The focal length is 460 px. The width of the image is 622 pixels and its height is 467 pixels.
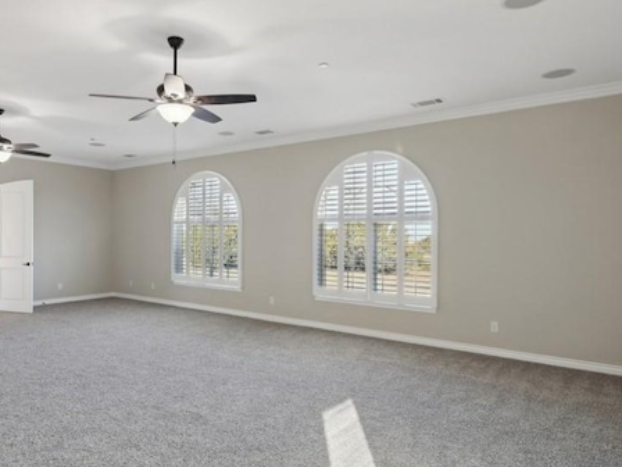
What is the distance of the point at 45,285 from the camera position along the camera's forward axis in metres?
8.70

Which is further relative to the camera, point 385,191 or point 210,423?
point 385,191

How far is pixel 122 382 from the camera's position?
4265 mm

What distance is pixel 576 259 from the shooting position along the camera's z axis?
5.27 metres

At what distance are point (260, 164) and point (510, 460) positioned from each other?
572cm

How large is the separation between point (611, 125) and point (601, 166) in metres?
0.41

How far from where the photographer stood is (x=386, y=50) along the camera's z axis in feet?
13.2

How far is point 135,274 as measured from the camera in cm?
954

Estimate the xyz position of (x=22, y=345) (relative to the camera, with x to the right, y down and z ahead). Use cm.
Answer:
(-365, 142, 550)

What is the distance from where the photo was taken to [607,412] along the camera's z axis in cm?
401

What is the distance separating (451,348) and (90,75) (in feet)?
16.9

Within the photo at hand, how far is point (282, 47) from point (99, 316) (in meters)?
5.82

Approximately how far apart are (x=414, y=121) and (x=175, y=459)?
194 inches

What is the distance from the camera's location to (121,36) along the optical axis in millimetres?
3506

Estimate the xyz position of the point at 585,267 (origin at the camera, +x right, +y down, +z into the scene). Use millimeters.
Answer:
(2855, 363, 5234)

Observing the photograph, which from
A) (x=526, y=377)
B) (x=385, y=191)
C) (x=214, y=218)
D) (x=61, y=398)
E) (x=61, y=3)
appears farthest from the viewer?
(x=214, y=218)

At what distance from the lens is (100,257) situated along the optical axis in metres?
9.74

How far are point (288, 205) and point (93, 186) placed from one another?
4.90 meters

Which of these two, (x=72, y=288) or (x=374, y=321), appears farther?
(x=72, y=288)

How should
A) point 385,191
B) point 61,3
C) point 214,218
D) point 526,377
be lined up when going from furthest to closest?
point 214,218 → point 385,191 → point 526,377 → point 61,3

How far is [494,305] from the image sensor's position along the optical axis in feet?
18.9

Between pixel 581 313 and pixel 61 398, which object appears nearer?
pixel 61 398

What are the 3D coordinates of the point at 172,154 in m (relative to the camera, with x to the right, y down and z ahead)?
(-2.68, -1.51, 8.74)
